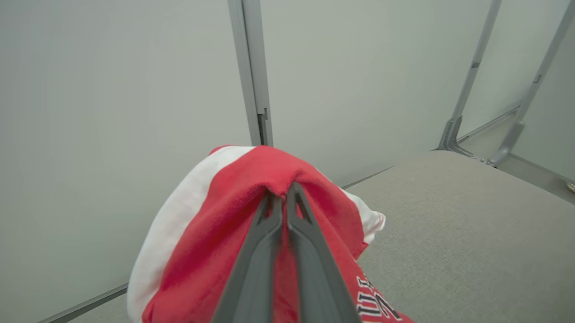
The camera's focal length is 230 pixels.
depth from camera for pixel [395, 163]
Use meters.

1.095

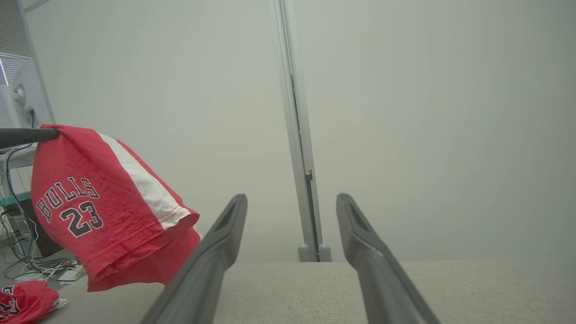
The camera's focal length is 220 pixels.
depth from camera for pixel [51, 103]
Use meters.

0.848

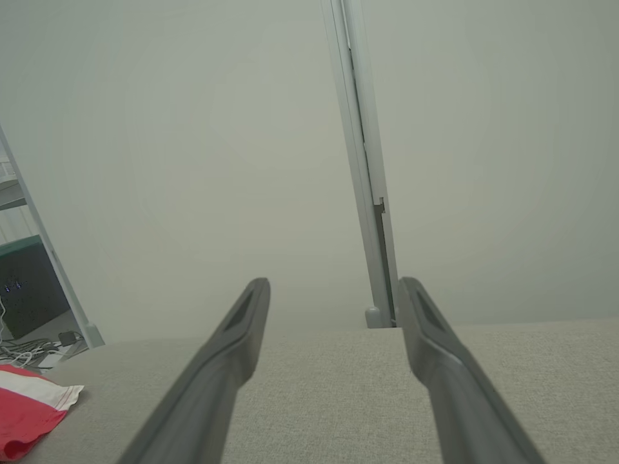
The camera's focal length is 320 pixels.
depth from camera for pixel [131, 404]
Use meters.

0.376

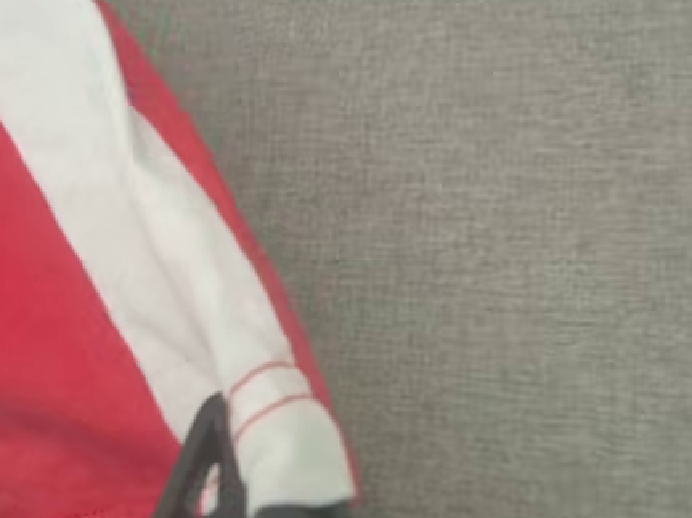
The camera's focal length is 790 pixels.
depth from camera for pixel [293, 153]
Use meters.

0.190

